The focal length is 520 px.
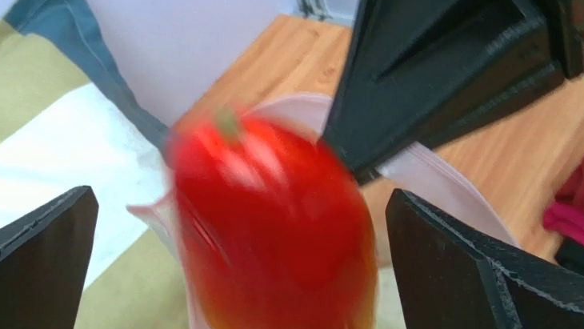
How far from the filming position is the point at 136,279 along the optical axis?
15.90 inches

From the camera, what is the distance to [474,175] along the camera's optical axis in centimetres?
53.1

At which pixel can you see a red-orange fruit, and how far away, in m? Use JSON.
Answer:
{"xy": [272, 249], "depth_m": 0.142}

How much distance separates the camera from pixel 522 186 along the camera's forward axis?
0.509m

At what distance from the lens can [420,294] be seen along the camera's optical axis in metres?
0.126

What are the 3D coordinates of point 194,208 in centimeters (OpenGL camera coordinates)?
(-2.7, -1.2, -14.2)

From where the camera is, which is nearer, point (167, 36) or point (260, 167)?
point (260, 167)

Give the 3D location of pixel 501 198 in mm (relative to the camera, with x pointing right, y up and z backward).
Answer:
(194, -32, -507)

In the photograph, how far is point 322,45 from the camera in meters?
0.723

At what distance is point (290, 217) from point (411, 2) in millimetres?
83

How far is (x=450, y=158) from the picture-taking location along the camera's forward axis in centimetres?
54.9

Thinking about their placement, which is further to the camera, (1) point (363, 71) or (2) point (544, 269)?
(1) point (363, 71)

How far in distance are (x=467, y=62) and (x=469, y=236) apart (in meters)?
0.068

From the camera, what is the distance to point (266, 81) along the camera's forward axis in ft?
2.323

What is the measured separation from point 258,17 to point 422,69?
63.6 centimetres

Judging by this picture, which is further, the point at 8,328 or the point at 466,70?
the point at 466,70

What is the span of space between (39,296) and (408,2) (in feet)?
0.451

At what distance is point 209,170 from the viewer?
0.138 meters
